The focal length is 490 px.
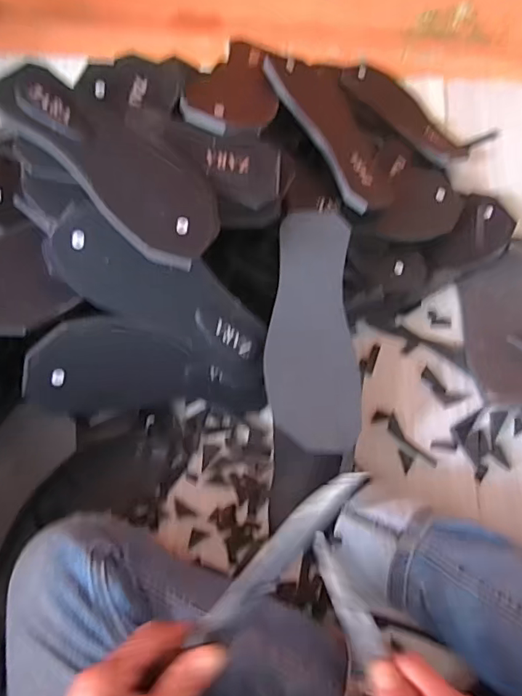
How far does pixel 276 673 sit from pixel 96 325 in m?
0.353

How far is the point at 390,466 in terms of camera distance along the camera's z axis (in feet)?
1.830

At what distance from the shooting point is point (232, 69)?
636 mm

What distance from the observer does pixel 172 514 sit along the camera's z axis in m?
0.536

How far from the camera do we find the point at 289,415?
51.2cm

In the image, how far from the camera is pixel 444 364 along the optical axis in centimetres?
61.3

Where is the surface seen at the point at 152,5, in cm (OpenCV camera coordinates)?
(-18.6, -58.7, 82.7)

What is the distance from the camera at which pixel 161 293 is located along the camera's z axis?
498mm

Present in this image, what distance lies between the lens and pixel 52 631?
0.377 meters

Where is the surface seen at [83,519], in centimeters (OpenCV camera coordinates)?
(-16.0, 15.4, 44.3)

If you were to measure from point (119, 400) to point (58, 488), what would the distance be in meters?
0.115

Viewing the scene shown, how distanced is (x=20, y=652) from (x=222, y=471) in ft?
0.804

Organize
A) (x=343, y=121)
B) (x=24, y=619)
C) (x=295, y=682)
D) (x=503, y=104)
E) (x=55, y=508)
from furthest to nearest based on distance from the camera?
(x=503, y=104)
(x=343, y=121)
(x=55, y=508)
(x=295, y=682)
(x=24, y=619)

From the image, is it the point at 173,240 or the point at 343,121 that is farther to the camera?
the point at 343,121

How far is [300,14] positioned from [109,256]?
0.628 m

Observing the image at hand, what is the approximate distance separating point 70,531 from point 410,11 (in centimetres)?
88.9

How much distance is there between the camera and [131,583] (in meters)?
0.413

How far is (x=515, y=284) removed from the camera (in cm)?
63.1

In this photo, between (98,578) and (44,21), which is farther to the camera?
(44,21)

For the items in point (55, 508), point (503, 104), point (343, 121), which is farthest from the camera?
point (503, 104)

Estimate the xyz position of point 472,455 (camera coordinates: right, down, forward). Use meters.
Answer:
(0.244, 0.124, 0.561)

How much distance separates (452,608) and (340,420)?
193mm

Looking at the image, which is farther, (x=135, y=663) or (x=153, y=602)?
(x=153, y=602)
